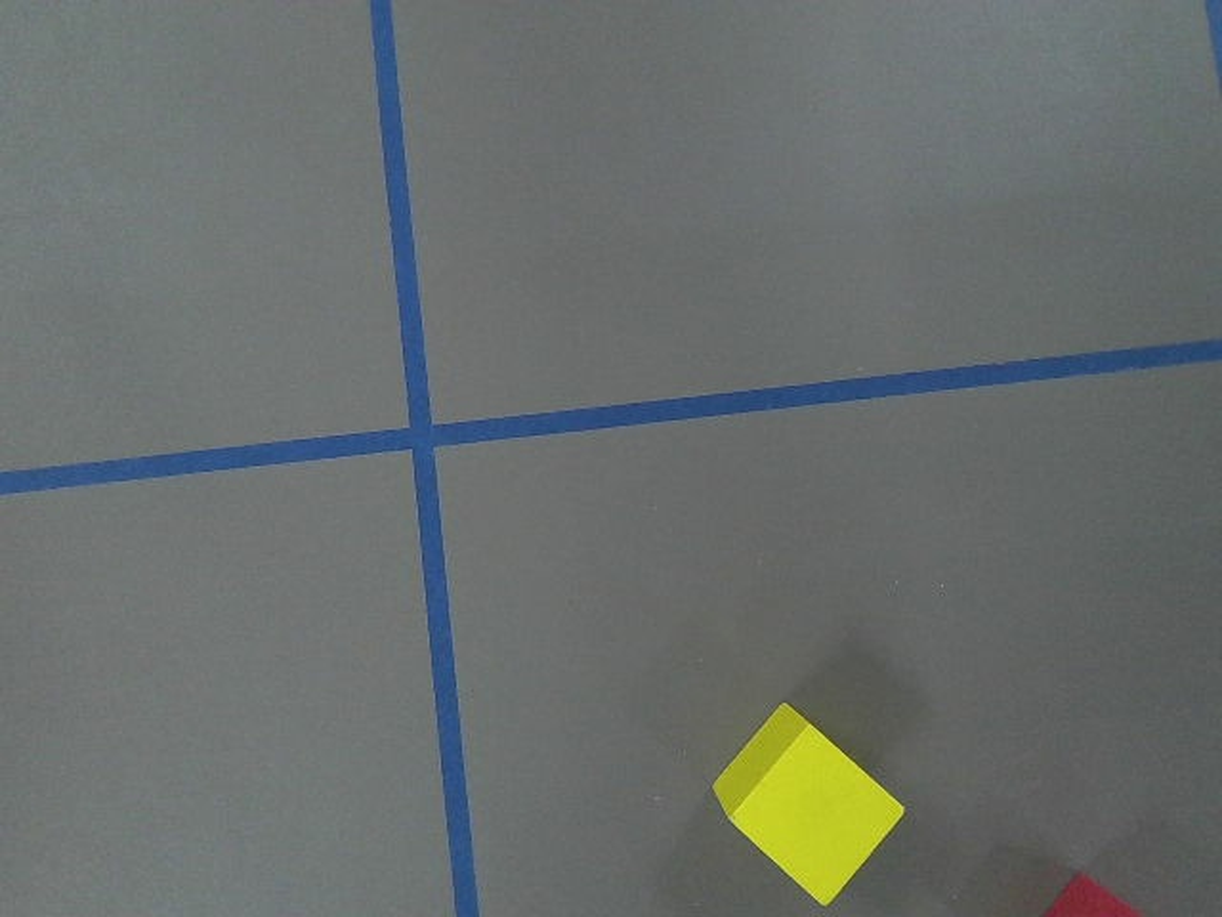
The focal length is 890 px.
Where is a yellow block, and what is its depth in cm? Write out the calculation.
Pixel: (795, 793)
Edge pixels: (743, 749), (866, 858)
Span in the image = √((866 - 743)² + (858 - 749)²) = 164 px
Actual span ≈ 6.5 cm
Depth = focal length · actual span / span in the image = 890 · 6.5 / 164 = 35.3 cm
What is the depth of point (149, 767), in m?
0.394
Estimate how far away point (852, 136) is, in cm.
42.0
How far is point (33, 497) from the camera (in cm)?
40.2
